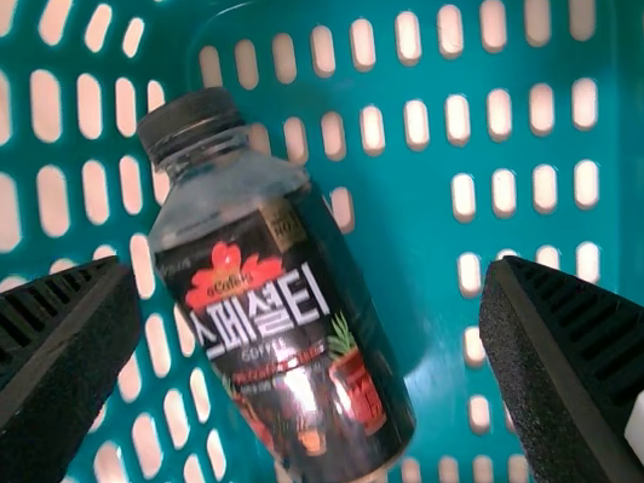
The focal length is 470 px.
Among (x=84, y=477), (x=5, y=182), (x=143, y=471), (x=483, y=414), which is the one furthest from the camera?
(x=483, y=414)

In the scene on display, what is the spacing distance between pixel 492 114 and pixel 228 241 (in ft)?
0.42

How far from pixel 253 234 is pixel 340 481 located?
10.4 cm

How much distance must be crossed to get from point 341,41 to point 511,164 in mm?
93

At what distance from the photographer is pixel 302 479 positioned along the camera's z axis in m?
0.19

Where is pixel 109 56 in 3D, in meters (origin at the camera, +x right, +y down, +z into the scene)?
(-0.080, -0.070, 0.179)

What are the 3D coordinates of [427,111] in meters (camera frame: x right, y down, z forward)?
(0.048, -0.058, 0.208)

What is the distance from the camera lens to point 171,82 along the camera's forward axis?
8.45 inches

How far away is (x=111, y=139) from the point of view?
182mm

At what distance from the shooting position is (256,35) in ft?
0.70

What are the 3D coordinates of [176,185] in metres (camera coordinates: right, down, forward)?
(-0.056, -0.021, 0.184)

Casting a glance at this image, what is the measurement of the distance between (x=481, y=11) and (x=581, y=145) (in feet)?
0.24

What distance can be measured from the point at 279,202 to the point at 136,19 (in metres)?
0.09

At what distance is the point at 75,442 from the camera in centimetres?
9.2

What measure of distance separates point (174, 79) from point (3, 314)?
0.504 ft

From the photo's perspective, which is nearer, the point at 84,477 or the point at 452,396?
the point at 84,477

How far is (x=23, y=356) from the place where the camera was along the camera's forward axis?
0.272 feet

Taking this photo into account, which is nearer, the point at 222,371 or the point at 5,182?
the point at 5,182

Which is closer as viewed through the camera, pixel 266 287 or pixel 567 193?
pixel 266 287

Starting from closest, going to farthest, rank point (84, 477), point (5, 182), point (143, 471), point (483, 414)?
1. point (5, 182)
2. point (84, 477)
3. point (143, 471)
4. point (483, 414)

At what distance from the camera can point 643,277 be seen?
0.636ft

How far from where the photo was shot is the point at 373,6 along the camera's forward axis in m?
0.20

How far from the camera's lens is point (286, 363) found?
175 mm
